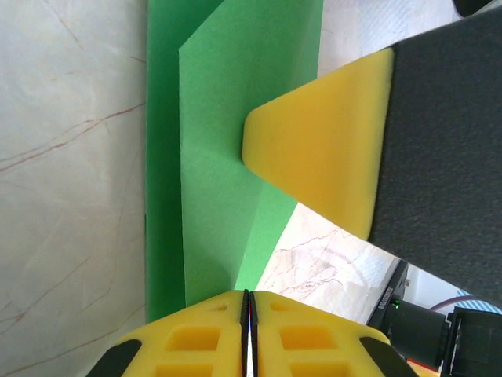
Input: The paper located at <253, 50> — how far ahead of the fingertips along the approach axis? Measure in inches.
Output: 1.2 inches.
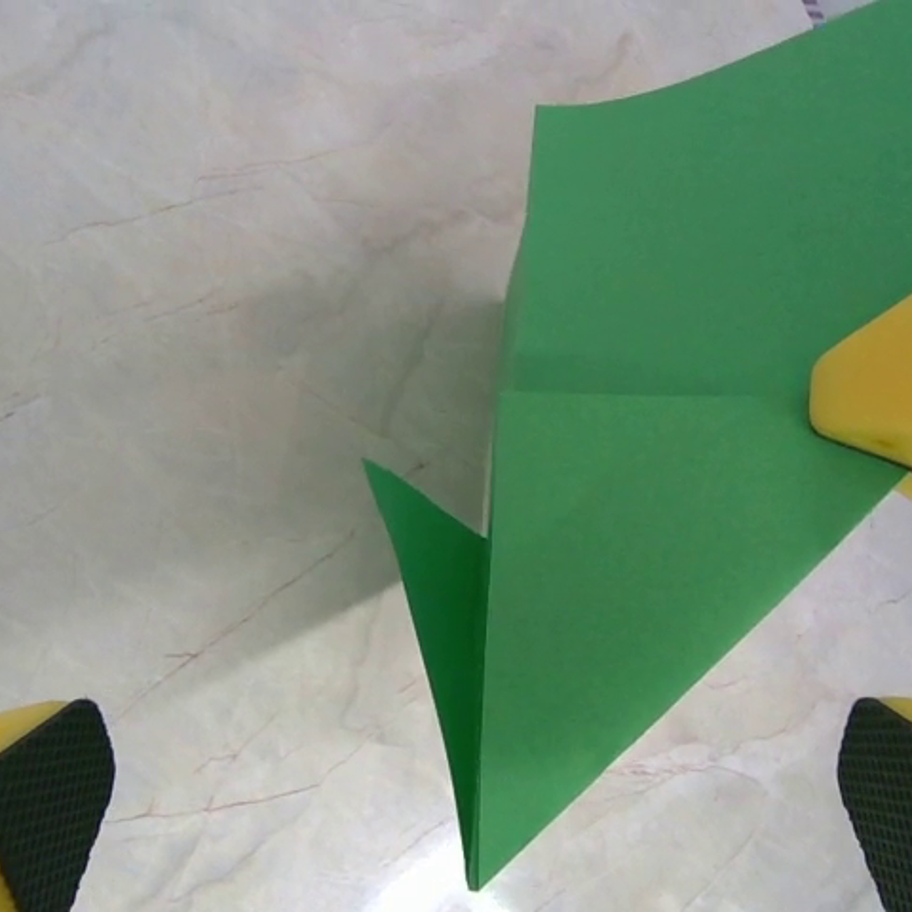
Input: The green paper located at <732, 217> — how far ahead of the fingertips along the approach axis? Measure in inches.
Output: 4.6 inches.
